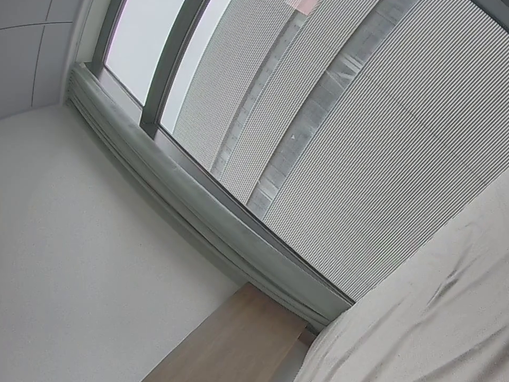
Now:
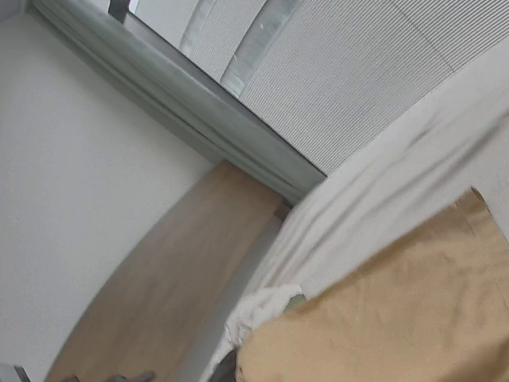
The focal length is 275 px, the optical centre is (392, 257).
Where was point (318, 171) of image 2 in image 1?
[343, 296]
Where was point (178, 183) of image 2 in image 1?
[201, 305]
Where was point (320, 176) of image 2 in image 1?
[345, 303]
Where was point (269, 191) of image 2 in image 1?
[293, 316]
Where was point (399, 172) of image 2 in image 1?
[425, 342]
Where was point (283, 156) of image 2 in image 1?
[307, 282]
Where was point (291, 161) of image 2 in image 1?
[315, 288]
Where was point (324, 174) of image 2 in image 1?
[350, 300]
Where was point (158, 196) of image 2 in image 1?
[180, 317]
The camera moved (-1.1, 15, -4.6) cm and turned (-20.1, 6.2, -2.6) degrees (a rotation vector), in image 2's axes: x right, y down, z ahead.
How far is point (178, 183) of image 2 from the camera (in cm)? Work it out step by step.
Match in image 1: (201, 305)
Lens distortion: too large to triangulate
Estimated depth ≈ 110.7 cm
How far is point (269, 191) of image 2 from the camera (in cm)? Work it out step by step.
Match in image 1: (293, 316)
Lens distortion: too large to triangulate
Estimated depth ≈ 138.5 cm
